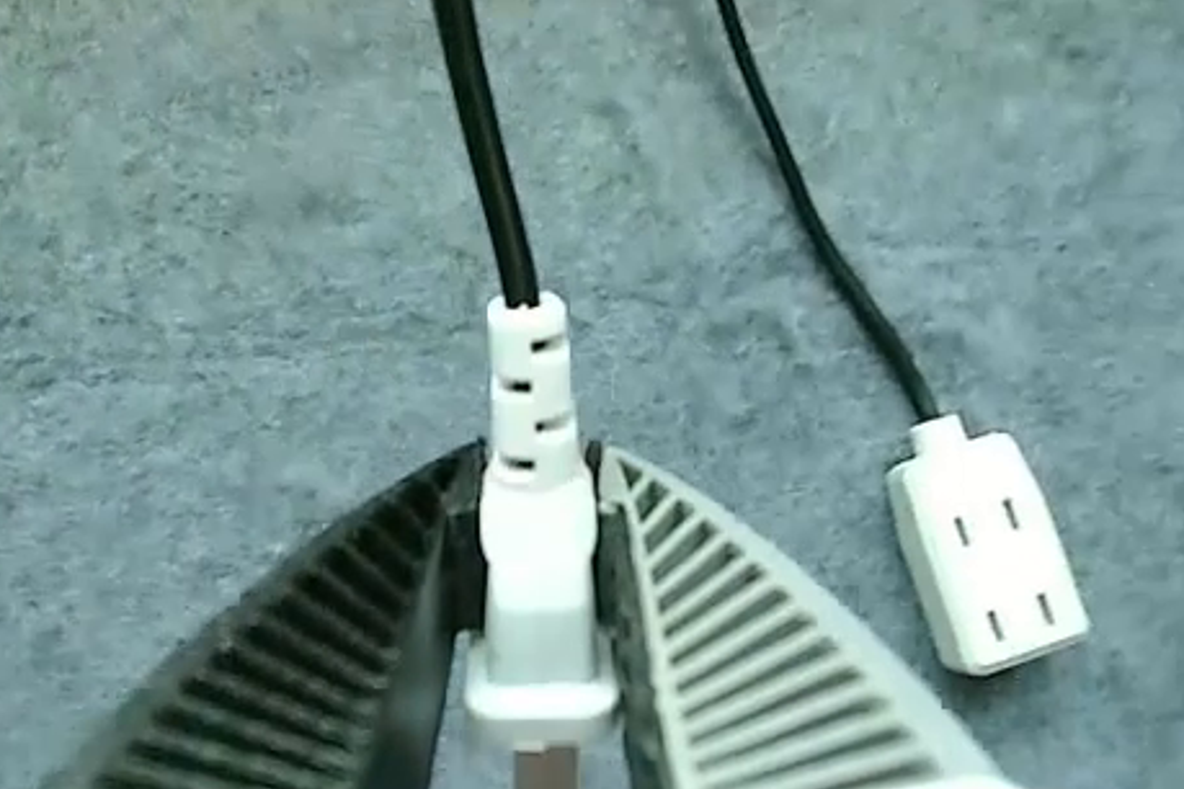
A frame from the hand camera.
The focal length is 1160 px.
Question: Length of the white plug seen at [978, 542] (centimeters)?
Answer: At full length, the white plug seen at [978, 542] measures close to 6 cm.

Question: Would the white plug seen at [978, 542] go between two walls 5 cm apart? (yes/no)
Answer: yes

